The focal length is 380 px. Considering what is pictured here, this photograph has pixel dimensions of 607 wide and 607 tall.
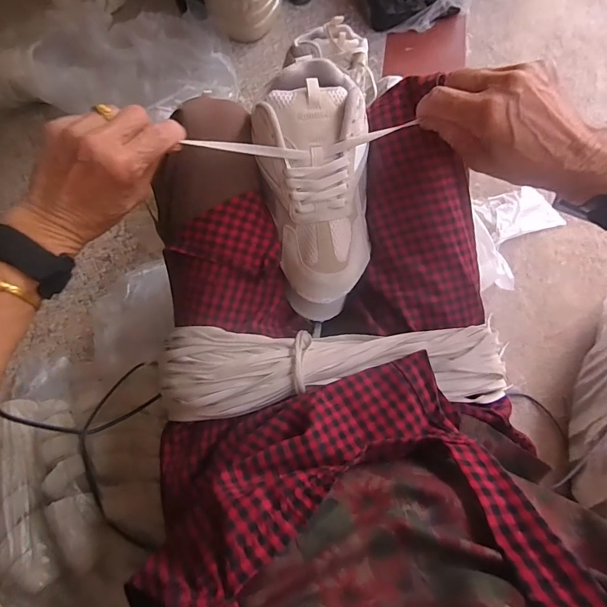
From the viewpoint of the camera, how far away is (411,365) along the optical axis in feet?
1.06

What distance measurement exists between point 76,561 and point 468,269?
1.980ft

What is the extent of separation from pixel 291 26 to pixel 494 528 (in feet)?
4.16

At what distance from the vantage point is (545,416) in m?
0.76

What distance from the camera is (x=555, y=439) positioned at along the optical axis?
0.75 m

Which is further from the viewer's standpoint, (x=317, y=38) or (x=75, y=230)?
(x=317, y=38)

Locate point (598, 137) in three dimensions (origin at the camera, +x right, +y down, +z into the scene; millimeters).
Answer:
(216, -121, 280)

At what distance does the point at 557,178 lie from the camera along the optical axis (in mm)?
290

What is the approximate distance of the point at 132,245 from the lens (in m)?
0.88

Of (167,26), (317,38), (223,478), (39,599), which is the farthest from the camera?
(167,26)

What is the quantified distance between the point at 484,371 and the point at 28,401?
0.65 m

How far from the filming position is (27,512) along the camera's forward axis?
0.54 m

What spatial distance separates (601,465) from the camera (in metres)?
0.64

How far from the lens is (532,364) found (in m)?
0.80

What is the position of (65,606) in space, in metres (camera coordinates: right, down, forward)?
(-0.315, 0.402, 0.507)

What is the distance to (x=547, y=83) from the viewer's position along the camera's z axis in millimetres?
276

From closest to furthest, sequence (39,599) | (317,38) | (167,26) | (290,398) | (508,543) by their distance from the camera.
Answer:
(508,543) → (290,398) → (39,599) → (317,38) → (167,26)

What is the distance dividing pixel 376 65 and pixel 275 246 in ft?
2.97

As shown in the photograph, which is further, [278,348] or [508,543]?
[278,348]

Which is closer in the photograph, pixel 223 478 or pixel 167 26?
pixel 223 478

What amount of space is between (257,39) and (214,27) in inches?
4.58

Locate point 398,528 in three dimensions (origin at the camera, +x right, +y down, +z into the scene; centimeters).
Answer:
(5.3, 12.7, 21.5)

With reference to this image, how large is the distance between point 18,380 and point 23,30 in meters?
0.87
